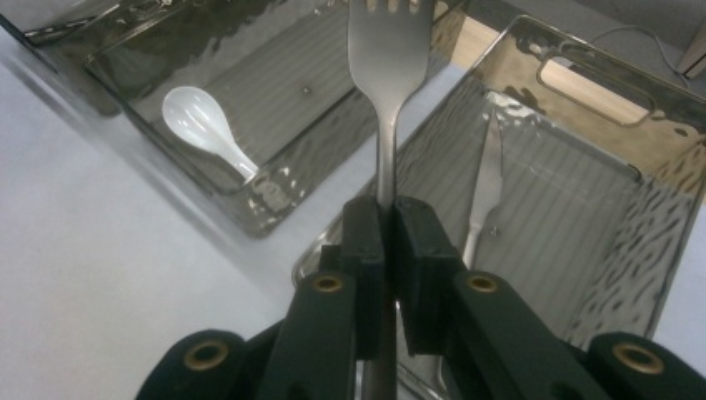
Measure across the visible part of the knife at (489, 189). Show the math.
True size ≈ 2.1 cm
Endpoints: (475, 187), (501, 192)
Size in pixels = √((501 − 475)² + (192 − 187)²) = 26 px
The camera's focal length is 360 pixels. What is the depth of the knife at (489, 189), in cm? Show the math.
Depth = focal length × true size ÷ size in pixels = 360 × 2.1 ÷ 26 = 29.1 cm
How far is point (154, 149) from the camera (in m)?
0.300
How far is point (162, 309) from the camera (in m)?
0.243
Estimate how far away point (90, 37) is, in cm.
25.9
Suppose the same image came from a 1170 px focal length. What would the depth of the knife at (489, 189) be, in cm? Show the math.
Depth = focal length × true size ÷ size in pixels = 1170 × 2.1 ÷ 26 = 94.5 cm
